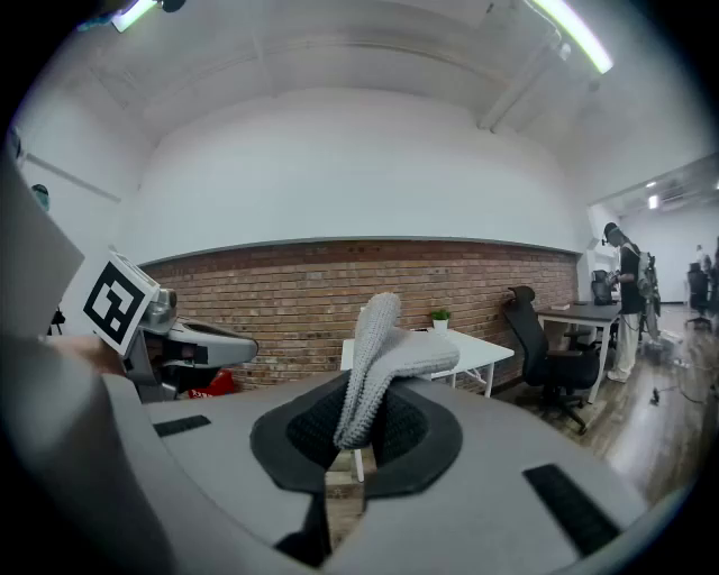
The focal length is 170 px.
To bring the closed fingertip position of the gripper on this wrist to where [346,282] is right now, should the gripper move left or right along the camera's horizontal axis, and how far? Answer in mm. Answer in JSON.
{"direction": "left", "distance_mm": 99}

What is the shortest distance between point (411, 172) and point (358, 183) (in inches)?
16.49

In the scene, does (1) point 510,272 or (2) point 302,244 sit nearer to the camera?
(2) point 302,244

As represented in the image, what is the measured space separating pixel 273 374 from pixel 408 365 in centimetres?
137.0

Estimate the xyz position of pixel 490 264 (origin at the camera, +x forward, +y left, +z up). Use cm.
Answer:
(127.8, -112.9, 19.3)

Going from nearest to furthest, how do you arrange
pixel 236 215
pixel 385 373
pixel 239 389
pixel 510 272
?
pixel 385 373
pixel 236 215
pixel 239 389
pixel 510 272

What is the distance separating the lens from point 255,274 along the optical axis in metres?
1.13

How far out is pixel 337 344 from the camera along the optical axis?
3.769 ft

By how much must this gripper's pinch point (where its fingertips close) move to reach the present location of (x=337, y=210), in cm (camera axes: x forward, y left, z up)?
(92.8, 14.9, 54.3)

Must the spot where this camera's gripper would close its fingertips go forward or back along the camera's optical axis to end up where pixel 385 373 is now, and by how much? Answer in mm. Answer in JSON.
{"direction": "back", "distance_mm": 27}

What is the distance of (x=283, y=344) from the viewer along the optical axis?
1118mm

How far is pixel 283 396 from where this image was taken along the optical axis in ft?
0.21

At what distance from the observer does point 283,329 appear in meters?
1.12

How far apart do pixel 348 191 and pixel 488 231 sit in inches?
43.81

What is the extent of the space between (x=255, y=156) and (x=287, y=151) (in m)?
0.25

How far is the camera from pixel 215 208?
3.092 feet

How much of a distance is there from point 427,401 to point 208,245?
146.7cm

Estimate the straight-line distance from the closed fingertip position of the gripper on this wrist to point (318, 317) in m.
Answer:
1.09

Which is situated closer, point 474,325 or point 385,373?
point 385,373

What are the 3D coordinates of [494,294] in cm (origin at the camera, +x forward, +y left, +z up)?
(127.0, -117.1, -7.4)

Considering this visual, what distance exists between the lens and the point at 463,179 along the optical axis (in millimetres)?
1139

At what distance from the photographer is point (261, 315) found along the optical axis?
111.5cm

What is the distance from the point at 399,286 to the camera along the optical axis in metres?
1.20

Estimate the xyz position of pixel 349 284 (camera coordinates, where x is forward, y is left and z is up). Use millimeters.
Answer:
(1176, 82, 12)

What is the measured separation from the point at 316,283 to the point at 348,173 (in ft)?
2.63

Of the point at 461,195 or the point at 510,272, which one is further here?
the point at 510,272

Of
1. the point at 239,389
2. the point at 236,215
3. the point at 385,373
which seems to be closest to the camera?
the point at 385,373
